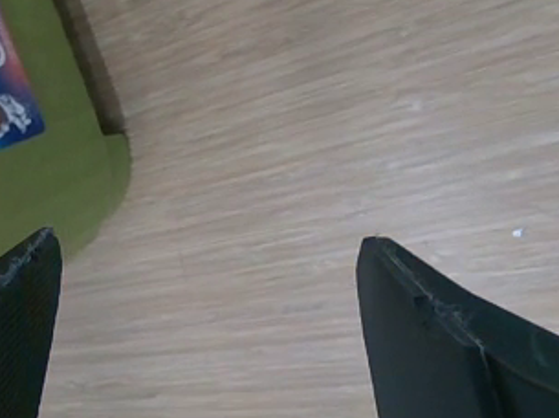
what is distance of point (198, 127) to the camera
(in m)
0.38

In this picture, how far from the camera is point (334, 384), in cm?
40

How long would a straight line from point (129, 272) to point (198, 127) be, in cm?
11

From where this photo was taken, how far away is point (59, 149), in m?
0.34

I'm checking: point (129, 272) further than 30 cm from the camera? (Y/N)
Y

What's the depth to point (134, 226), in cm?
42

